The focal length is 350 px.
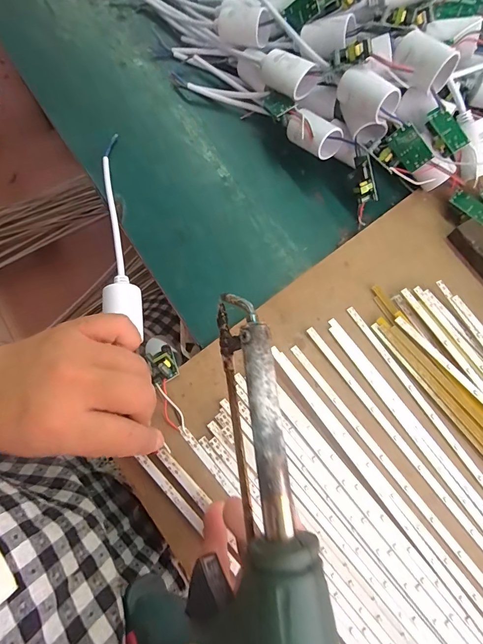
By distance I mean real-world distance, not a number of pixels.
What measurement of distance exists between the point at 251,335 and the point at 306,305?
0.149 meters

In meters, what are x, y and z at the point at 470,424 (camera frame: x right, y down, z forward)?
(0.165, 0.074, 0.255)

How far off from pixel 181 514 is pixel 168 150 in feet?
1.015

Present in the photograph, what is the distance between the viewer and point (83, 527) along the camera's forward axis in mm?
204

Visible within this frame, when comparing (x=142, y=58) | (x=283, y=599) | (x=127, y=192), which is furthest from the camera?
(x=142, y=58)

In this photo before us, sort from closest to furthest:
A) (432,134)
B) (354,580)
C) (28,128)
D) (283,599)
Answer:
(283,599) < (354,580) < (432,134) < (28,128)

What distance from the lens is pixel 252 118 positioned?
34.7cm

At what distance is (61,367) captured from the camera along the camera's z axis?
191 millimetres

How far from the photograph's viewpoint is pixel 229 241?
30.9 cm

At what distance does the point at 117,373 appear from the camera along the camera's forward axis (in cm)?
20.3

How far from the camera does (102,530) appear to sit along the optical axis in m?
0.210

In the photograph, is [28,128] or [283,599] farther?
[28,128]

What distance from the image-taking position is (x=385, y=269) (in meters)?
0.298

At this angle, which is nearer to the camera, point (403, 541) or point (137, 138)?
point (403, 541)

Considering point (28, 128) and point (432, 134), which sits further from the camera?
point (28, 128)

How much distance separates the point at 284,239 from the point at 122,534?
26.5cm

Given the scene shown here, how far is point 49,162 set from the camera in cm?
125.4

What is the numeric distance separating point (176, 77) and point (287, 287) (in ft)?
0.832

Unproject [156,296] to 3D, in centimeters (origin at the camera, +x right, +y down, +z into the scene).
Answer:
(-12.2, -3.6, 50.6)

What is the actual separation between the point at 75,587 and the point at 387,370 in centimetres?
24.0

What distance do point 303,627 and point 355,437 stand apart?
0.155 meters

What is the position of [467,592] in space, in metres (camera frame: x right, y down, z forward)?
(0.148, 0.178, 0.232)

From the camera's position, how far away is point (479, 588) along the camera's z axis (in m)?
0.233
